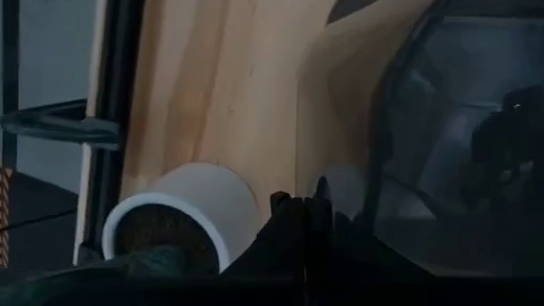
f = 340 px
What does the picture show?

A dim close-up view of a white, round container with dark contents on its side in the frame, next to a light wood surface and the dark gripper.

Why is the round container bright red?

The round container is not red; it is white.

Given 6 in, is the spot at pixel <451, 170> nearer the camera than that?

no

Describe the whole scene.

The scene is dimly lit, with a light wood-grain surface across the middle and a white cylindrical container with something dark inside near the bottom. Black gripper parts show along the bottom edge. A dark, glossy, see-through or reflective area fills the right side, and there are dark bars and a grey area at the left.

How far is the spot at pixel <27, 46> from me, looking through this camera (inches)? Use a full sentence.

The z-distance from the camera to the spot at pixel <27, 46> is 49.6 in.

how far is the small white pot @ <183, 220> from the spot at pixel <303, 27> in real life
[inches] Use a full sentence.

A string stretched from the spot at pixel <303, 27> to the small white pot @ <183, 220> would measure 6.3 in.

